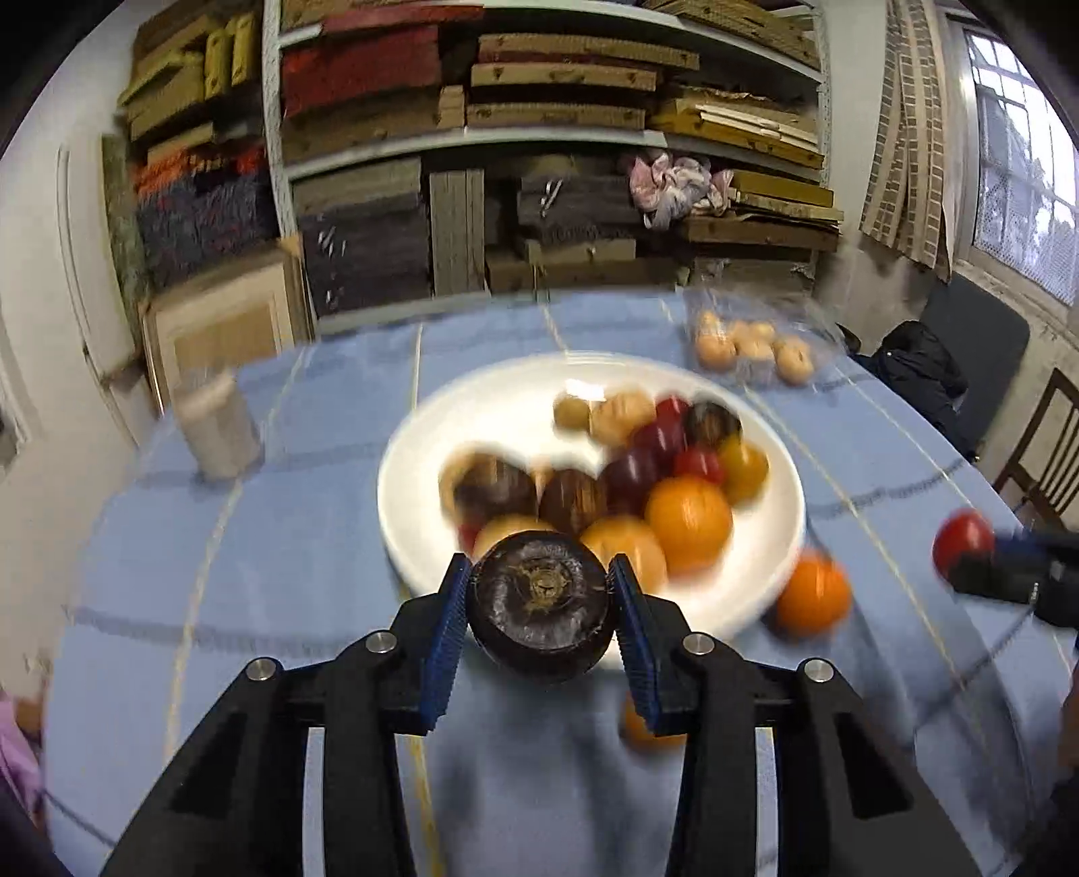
Q1. Would a block dropped immediately to the image-right of the small red tomato at column 698, row 461 crowd the space between the small red tomato at column 698, row 461 and the dark brown round fruit at column 492, row 488?
A. yes
B. no
A1. B

Q2. For someone standing behind the camera and facing the same way, is the small red tomato at column 698, row 461 to their right or left of the dark brown round fruit at column 492, row 488?
A. left
B. right
A2. B

